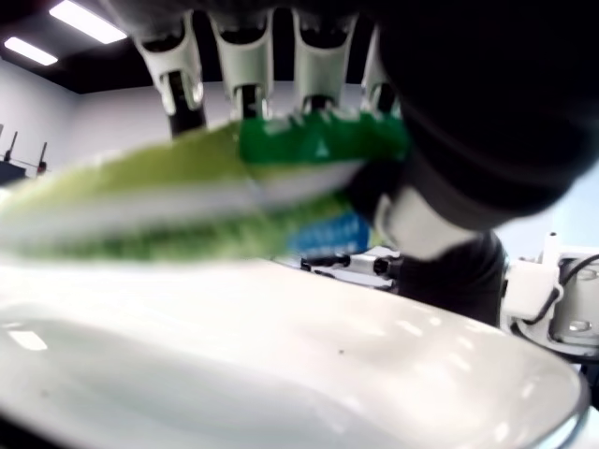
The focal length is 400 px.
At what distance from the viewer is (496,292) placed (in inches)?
7.26

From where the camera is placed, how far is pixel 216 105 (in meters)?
4.220

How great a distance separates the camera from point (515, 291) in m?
0.164

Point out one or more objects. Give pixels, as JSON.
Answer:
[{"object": "plate", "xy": [280, 373]}, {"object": "toothpaste tube", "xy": [187, 200]}]

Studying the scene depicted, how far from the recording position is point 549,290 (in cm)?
15.4

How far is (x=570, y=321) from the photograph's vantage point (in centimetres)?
15.9

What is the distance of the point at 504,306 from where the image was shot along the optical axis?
167mm

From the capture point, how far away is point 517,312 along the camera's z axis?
0.162 metres

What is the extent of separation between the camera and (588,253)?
0.534 ft
